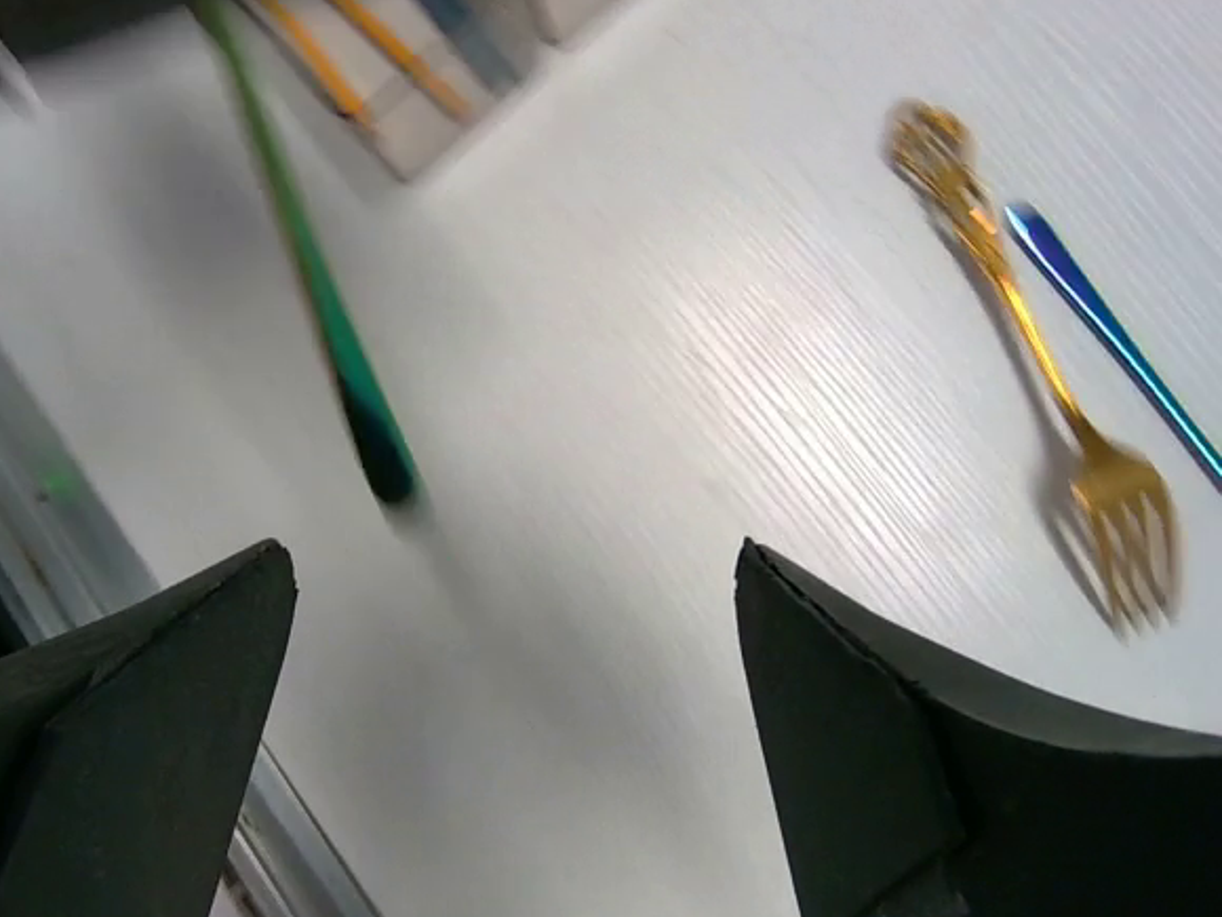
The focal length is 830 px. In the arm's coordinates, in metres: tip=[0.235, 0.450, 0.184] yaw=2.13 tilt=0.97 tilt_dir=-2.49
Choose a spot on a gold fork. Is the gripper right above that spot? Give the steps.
Gold fork: at (1121, 492)
Spot straight below the gripper: (593, 548)
Error right in the picture ≈ 0.176 m
Error up in the picture ≈ 0.020 m
Picture right, in the arm's axes = (cos(yaw), sin(yaw)) = (cos(2.13), sin(2.13)) = (-0.531, 0.848)
Picture up, in the arm's axes = (-sin(yaw), cos(yaw)) = (-0.848, -0.531)
Move = error right · picture right + error up · picture up = 0.176 · (-0.531, 0.848) + 0.020 · (-0.848, -0.531) = (-0.110, 0.139) m
Target = tip + move = (0.235, 0.450) + (-0.110, 0.139) = (0.125, 0.589) m
Distance to move = √((-0.110)² + 0.139²) = 0.177 m
Lined up (within 0.02 m)? 0.177 ≥ 0.02, so no
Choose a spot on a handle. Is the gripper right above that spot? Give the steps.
Handle: at (1033, 232)
Spot straight below the gripper: (593, 548)
Error right in the picture ≈ 0.158 m
Error up in the picture ≈ 0.113 m
Picture right, in the arm's axes = (cos(yaw), sin(yaw)) = (cos(2.13), sin(2.13)) = (-0.531, 0.848)
Picture up, in the arm's axes = (-sin(yaw), cos(yaw)) = (-0.848, -0.531)
Move = error right · picture right + error up · picture up = 0.158 · (-0.531, 0.848) + 0.113 · (-0.848, -0.531) = (-0.180, 0.074) m
Target = tip + move = (0.235, 0.450) + (-0.180, 0.074) = (0.055, 0.524) m
Distance to move = √((-0.180)² + 0.074²) = 0.195 m
Lined up (within 0.02 m)? 0.195 ≥ 0.02, so no
